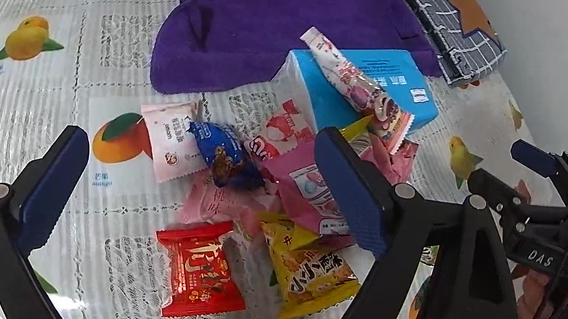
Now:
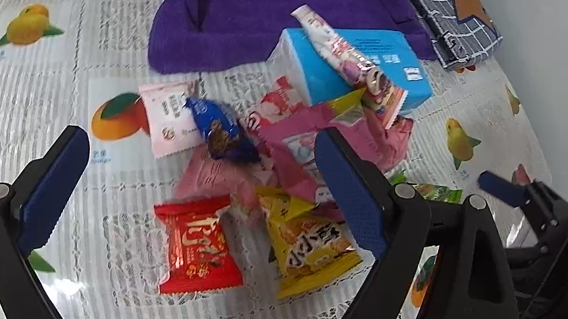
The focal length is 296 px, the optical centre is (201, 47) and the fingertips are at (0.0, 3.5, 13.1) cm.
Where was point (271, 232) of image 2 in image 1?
[274, 258]
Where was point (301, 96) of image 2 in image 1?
[307, 121]
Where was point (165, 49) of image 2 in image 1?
[168, 68]
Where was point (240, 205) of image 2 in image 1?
[243, 231]
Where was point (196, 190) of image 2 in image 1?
[200, 216]
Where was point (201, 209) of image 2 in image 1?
[203, 234]
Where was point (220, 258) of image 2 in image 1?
[222, 284]
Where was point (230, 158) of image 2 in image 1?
[234, 184]
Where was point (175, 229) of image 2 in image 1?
[178, 255]
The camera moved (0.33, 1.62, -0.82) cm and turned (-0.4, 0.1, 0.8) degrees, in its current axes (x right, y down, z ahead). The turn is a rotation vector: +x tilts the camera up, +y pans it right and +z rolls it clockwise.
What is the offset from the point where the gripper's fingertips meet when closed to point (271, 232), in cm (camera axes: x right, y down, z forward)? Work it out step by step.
In image 1: (274, 258)
Lens distortion: too large to triangulate
Depth by eye ≈ 16.8 cm
Right of the camera ≈ 4.7 cm
Down from the camera ≈ 12.5 cm
Offset = (right, down, depth) − fingertips = (4.7, 12.5, 16.8) − (0.0, 3.5, 13.1) = (4.7, 9.0, 3.7) cm
Would the fingertips close on that exact spot? no
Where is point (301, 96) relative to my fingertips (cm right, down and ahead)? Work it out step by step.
In image 1: (307, 121)
Lens distortion: too large to triangulate
Depth by eye ≈ 22.6 cm
Right of the camera ≈ 8.0 cm
Down from the camera ≈ 3.9 cm
Offset = (right, down, depth) − fingertips = (8.0, 3.9, 22.6) − (0.0, 3.5, 13.1) = (8.0, 0.4, 9.5) cm
Would the fingertips close on that exact spot? no
